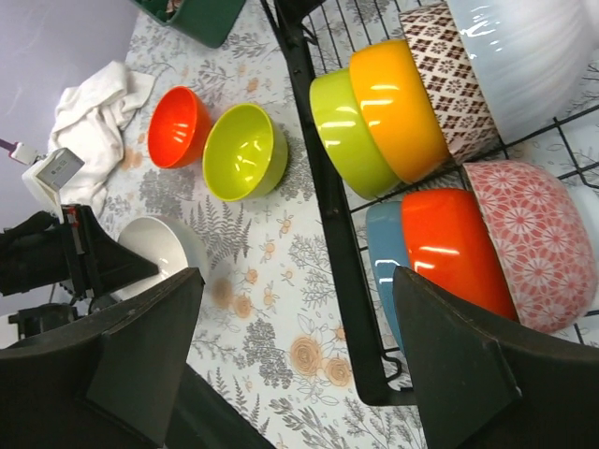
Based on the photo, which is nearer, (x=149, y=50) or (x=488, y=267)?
(x=488, y=267)

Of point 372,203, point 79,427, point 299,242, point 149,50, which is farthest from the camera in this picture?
point 149,50

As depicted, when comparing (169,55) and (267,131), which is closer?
(267,131)

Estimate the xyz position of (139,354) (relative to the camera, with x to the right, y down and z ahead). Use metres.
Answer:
(-0.041, 0.032, 0.093)

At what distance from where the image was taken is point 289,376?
0.394 m

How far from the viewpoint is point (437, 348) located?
101 millimetres

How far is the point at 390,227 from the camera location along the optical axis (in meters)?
0.225

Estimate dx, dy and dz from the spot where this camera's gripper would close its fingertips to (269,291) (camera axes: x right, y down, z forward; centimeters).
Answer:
(-3.4, 5.3, 27.7)

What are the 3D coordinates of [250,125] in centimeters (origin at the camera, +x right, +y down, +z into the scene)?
(-5.9, -12.4, 44.1)

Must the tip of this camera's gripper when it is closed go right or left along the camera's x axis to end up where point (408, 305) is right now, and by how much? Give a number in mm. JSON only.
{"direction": "right", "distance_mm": 39}

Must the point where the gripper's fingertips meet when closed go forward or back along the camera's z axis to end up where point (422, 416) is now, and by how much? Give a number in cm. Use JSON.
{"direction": "back", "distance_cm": 3.6}

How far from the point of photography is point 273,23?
1.115ft

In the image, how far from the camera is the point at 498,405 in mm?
70

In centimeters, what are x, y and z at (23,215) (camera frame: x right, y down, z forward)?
(-54.7, -2.6, 72.1)

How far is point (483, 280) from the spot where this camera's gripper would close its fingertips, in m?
0.109

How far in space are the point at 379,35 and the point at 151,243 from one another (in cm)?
34.6

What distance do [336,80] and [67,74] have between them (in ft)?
2.206

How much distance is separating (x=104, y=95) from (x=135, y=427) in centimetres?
70.1

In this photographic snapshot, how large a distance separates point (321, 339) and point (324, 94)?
0.237 m

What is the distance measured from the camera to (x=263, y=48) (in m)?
0.481

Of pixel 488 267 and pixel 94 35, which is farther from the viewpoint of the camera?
pixel 94 35

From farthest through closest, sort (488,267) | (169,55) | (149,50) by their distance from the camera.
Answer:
(149,50) → (169,55) → (488,267)

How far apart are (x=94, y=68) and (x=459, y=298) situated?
848 millimetres

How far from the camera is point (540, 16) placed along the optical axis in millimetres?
187

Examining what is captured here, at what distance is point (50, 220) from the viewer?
1.181ft

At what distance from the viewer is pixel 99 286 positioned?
387mm

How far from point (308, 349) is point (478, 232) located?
0.239m
